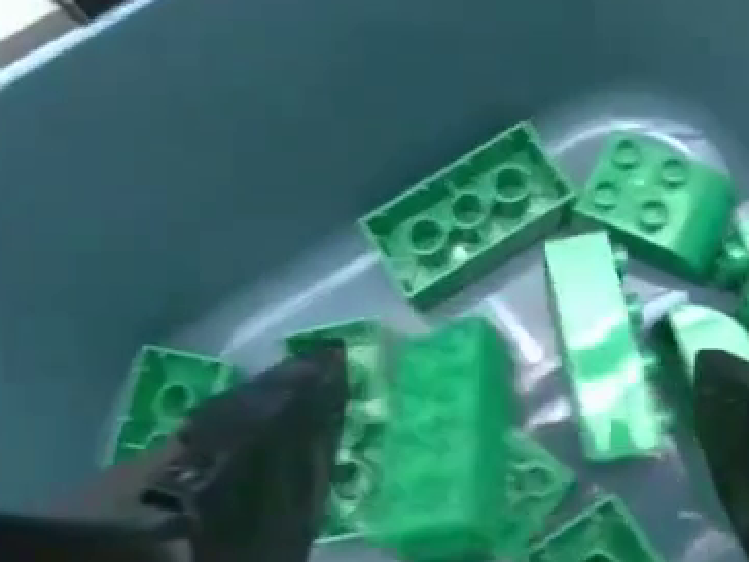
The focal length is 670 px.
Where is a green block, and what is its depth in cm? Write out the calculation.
Position in the image: (478, 211)
Edge pixels: (387, 268), (554, 166)
Size in the image = √((554 - 387)² + (268 - 166)²) = 196 px
Actual size ≈ 6.5 cm
Depth = focal length × actual size / size in the image = 670 × 6.5 / 196 = 22.2 cm
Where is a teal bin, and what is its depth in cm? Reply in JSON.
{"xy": [95, 215], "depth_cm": 17.9}
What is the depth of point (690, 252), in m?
0.20
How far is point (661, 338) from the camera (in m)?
0.20
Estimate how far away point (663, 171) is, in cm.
20.8
